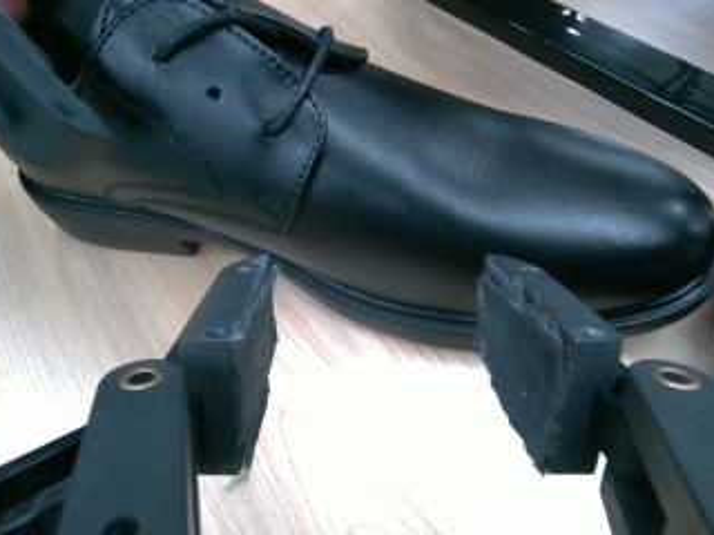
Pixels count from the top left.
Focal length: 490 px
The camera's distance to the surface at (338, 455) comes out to 167 mm.
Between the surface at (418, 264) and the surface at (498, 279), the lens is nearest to the surface at (498, 279).
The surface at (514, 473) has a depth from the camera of 158 mm.
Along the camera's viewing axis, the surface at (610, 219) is 140 mm out.
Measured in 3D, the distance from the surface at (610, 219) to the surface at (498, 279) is 62 mm.
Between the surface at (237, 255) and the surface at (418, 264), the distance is 95 mm.
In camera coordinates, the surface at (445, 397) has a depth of 172 mm.
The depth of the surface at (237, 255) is 214 mm.
